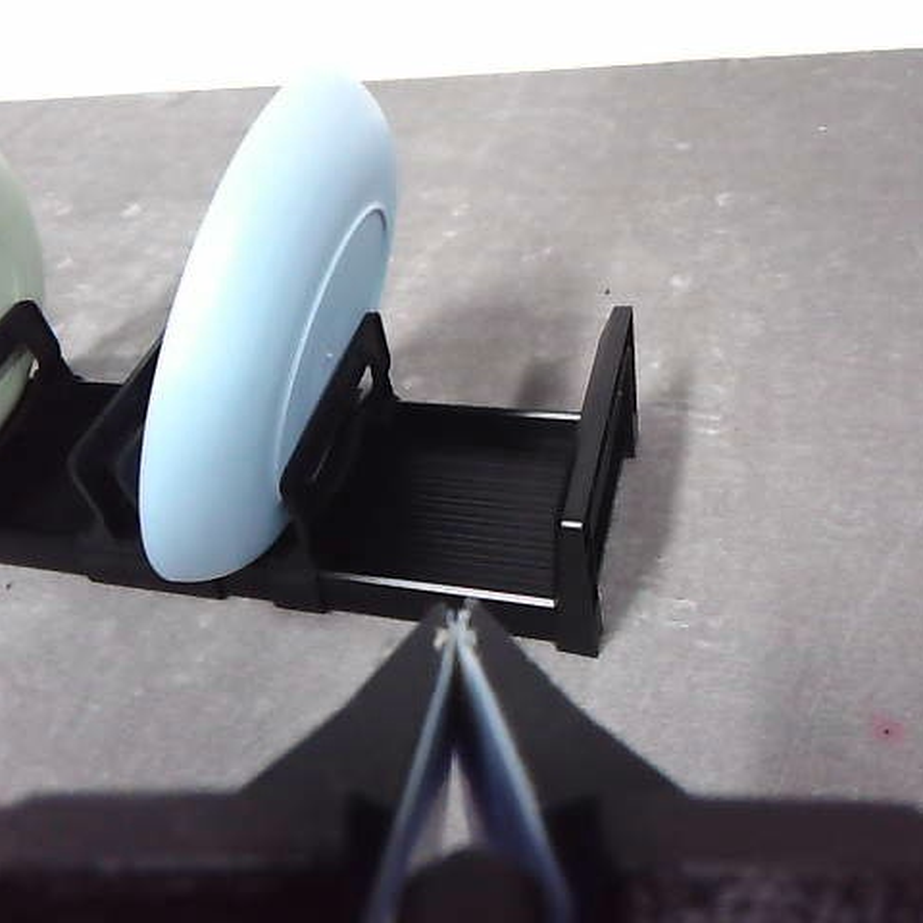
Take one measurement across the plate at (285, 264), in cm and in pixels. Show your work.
Physical size ≈ 17.5 cm
Edge pixels: (160, 573), (362, 89)
Size in the image = √((362 - 160)² + (573 - 89)²) = 524 px
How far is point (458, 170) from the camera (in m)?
0.601
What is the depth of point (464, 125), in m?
0.644
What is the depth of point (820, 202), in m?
0.502
